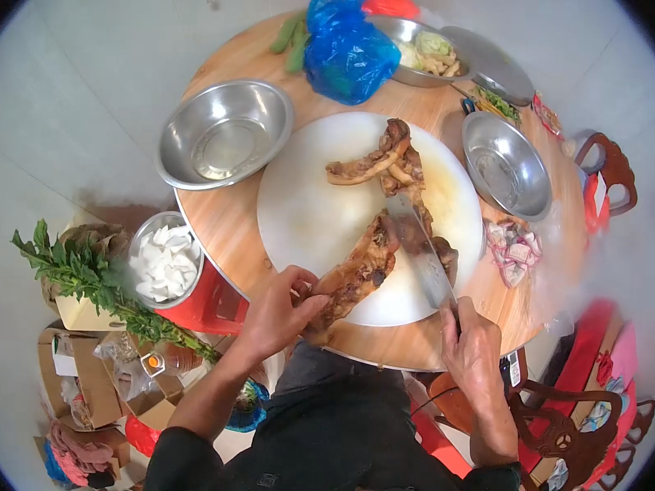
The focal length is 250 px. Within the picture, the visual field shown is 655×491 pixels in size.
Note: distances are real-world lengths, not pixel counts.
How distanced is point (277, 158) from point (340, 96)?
23.0cm

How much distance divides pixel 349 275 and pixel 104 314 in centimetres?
93.4

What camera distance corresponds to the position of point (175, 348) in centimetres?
80.9

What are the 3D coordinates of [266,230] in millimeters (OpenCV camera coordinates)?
(-101, -24, 406)

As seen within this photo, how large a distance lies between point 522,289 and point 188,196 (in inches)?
28.81

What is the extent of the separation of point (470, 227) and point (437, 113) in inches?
12.68

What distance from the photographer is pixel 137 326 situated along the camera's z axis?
0.63m

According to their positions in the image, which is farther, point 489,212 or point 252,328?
point 489,212

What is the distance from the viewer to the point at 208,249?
420 mm

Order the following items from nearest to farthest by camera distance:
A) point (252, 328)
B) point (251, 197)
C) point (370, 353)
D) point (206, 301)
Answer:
point (252, 328)
point (370, 353)
point (251, 197)
point (206, 301)

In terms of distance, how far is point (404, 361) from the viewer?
38.8cm

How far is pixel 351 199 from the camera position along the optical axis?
42.0 centimetres

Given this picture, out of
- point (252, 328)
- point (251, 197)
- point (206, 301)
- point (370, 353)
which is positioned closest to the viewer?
point (252, 328)

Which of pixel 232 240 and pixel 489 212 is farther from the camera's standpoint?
pixel 489 212

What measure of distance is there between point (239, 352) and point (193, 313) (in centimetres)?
47.7

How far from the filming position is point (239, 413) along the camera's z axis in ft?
2.55

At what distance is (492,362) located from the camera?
0.24 metres

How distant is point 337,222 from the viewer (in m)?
0.41

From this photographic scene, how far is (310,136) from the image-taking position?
17.27 inches

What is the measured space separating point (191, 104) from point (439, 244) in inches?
21.31

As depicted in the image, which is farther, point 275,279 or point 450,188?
point 450,188

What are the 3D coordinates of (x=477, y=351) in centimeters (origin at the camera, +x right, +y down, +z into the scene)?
(18.0, 12.6, 24.3)

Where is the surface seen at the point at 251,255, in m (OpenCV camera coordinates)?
(-0.132, 0.018, 0.424)
